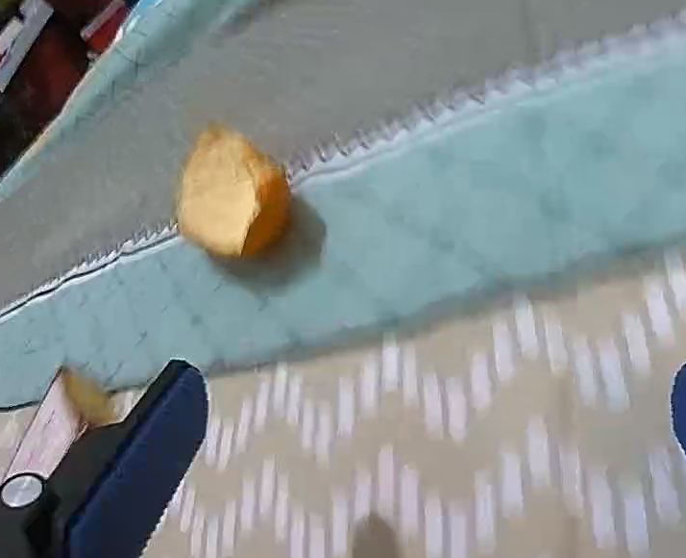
The z-distance from the camera to the box at column 54, row 418 is 21.2 centimeters.
Pixel column 92, row 61 appears at a camera distance of 196.5 centimeters.
Pixel column 425, row 497 appears at a camera distance of 14.0 centimeters.
As far as I can tell, pixel column 246, row 408 is 19.3 centimeters from the camera.
Relative to the camera, pixel column 406, row 368 sits at a depth of 16.4 centimeters.
The actual distance between pixel column 114, row 455 and the box at column 54, row 418 is close to 15.2 centimeters.
